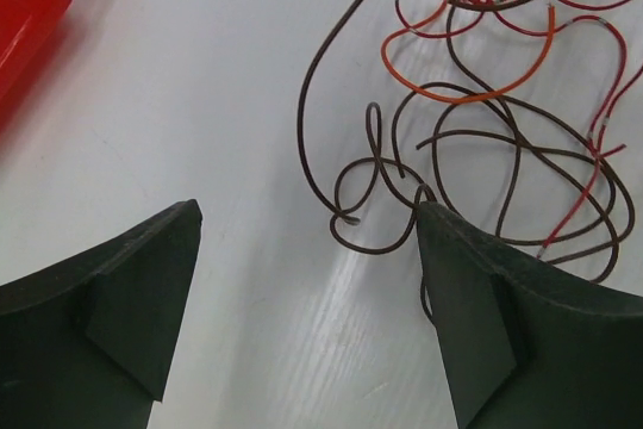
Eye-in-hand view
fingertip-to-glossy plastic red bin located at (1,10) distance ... 16.2 cm
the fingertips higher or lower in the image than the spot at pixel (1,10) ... lower
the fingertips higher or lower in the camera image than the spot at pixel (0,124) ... lower
